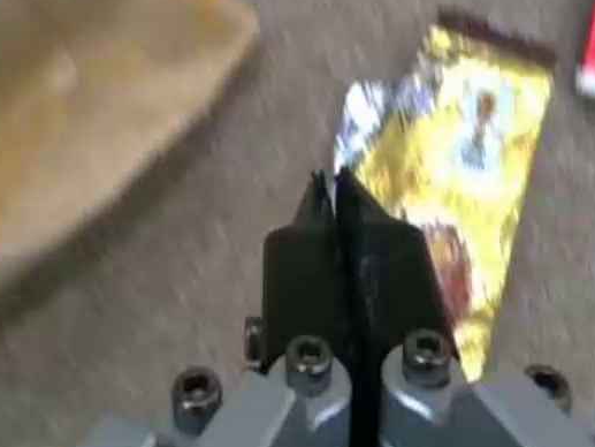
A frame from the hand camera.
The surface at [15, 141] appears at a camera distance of 0.151 meters.
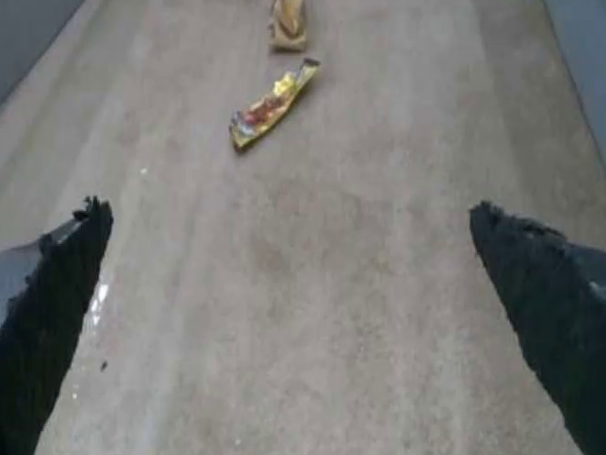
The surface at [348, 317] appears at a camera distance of 0.565 meters.
